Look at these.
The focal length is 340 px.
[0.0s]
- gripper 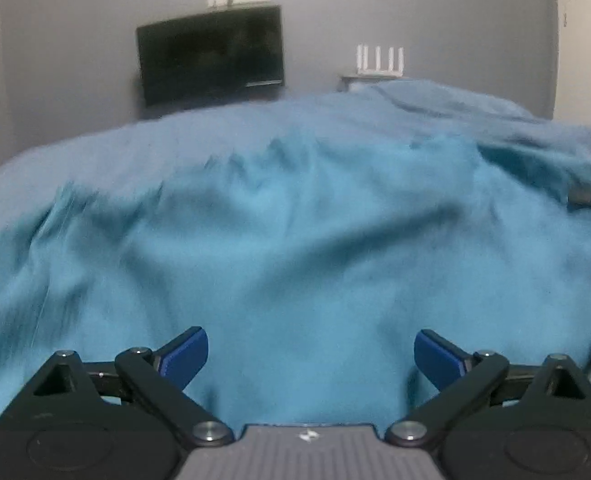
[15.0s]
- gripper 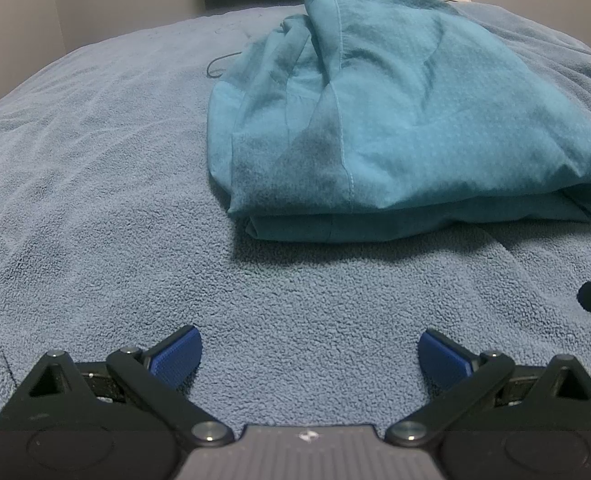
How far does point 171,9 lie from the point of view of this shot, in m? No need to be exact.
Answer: Its depth is about 1.67 meters.
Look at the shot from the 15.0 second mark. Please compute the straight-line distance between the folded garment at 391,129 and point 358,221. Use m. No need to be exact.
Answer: approx 0.05 meters
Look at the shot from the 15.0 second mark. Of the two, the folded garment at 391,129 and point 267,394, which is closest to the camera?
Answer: Point 267,394 is in front.
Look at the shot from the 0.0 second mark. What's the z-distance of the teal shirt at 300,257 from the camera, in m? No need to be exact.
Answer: Looks like 0.23 meters.
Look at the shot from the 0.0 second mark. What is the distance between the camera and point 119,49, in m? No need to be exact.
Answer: Its depth is about 1.67 meters.
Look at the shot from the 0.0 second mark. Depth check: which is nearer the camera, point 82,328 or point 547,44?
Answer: Point 82,328 is nearer.
